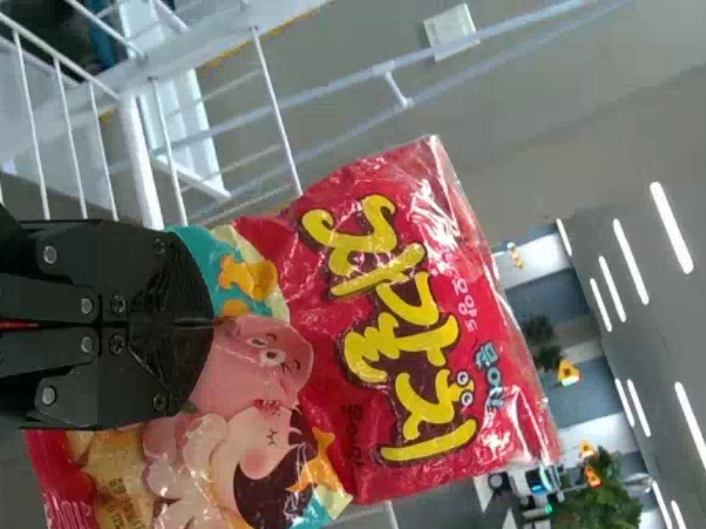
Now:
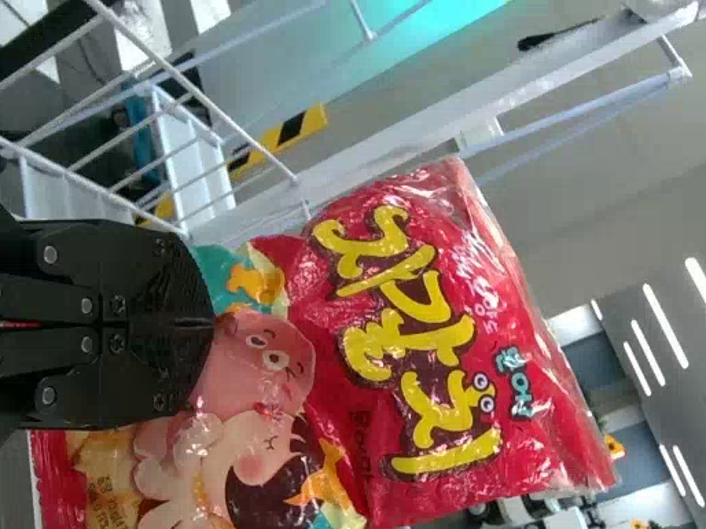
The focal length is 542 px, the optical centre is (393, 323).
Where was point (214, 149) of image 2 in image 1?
[179, 34]
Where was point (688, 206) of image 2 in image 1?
[653, 125]
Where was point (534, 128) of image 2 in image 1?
[506, 27]
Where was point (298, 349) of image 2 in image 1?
moved
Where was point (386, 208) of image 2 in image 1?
moved
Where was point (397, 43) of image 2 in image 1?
out of view
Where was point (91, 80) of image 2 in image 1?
out of view
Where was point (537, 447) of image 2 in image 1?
moved
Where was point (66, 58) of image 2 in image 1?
out of view
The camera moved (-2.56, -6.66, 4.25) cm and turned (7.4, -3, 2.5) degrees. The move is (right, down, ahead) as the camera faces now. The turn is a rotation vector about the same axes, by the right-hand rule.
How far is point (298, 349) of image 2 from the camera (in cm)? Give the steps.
In image 1: it moved, so can't triangulate
Depth by eye ≈ 20.6 cm
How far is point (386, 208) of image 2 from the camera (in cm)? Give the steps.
In image 1: it moved, so can't triangulate
Depth by eye ≈ 22.7 cm
